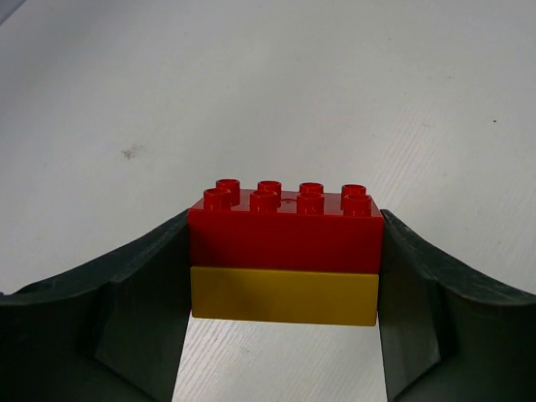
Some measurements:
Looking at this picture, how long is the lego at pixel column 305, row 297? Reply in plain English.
A ruler laid along the lego at pixel column 305, row 297 would read about 2.4 inches.

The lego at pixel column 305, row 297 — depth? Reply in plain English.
Along the camera's viewing axis, the lego at pixel column 305, row 297 is 5.0 inches out.

